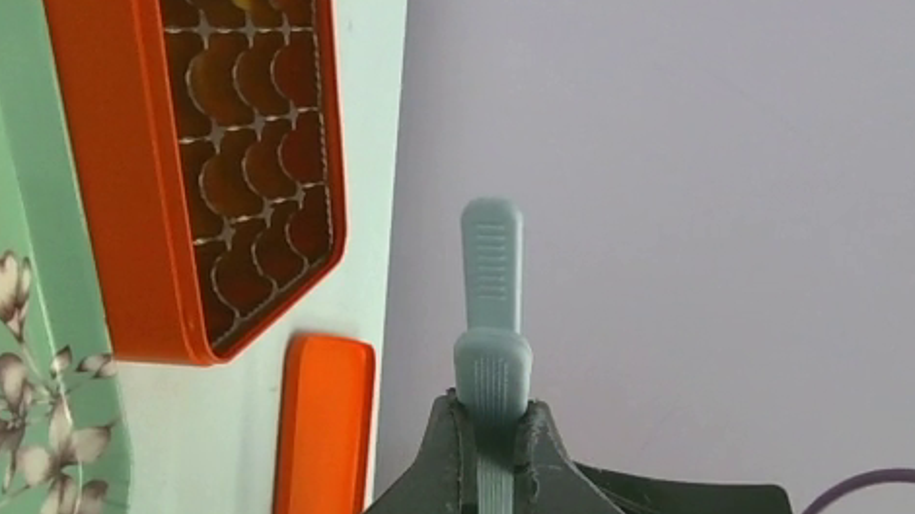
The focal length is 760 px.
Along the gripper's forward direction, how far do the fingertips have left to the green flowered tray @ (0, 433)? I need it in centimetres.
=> Still 6.0 centimetres.
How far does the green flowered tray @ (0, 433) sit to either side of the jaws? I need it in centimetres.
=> 17.9 centimetres to the left, approximately.
